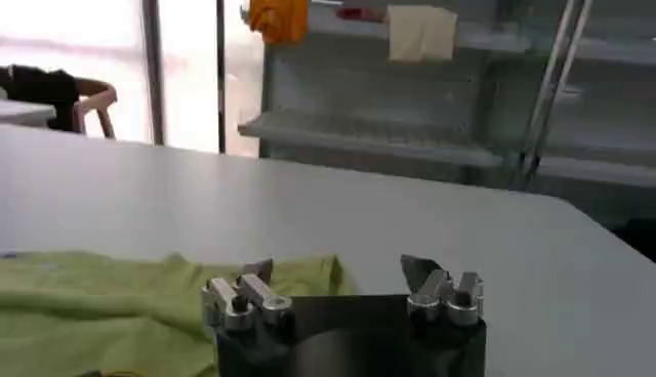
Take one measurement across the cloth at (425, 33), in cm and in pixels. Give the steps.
Physical size: about 19.5 cm
Opposite edges: (390, 33), (455, 33)
Size in the image = 455 - 390 = 65 px
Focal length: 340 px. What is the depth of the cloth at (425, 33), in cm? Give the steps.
Depth = focal length * physical size / size in the image = 340 * 19.5 / 65 = 102.0 cm
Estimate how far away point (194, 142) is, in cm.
188.8
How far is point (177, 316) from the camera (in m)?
0.255
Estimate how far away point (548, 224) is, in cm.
49.0
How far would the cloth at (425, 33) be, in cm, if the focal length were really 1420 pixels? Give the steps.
Depth = focal length * physical size / size in the image = 1420 * 19.5 / 65 = 426.0 cm
